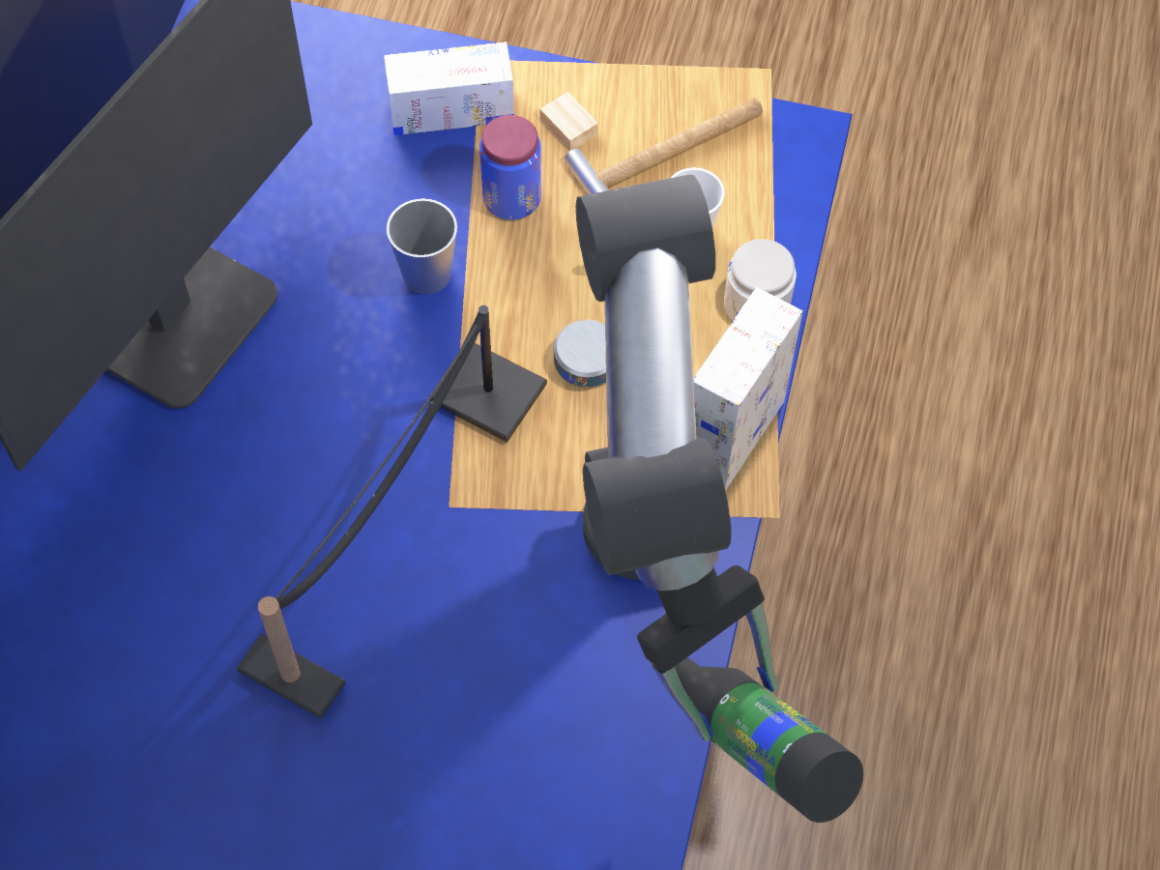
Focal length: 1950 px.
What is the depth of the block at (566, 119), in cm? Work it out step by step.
Real span ≈ 7.4 cm
Edge pixels: (551, 103), (587, 140)
Span in the image = √((587 − 551)² + (140 − 103)²) = 52 px
Depth = focal length × real span / span in the image = 1950 × 7.4 / 52 = 277.5 cm
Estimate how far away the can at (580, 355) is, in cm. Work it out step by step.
Real span ≈ 8.7 cm
Edge pixels: (580, 320), (580, 386)
Span in the image = 386 − 320 = 66 px
Depth = focal length × real span / span in the image = 1950 × 8.7 / 66 = 257.0 cm
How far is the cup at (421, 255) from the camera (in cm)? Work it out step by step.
Real span ≈ 12.2 cm
Edge pixels: (421, 199), (421, 293)
Span in the image = 293 − 199 = 94 px
Depth = focal length × real span / span in the image = 1950 × 12.2 / 94 = 253.1 cm
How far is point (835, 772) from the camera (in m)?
1.859
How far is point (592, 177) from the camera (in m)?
2.610
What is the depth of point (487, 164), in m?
2.514
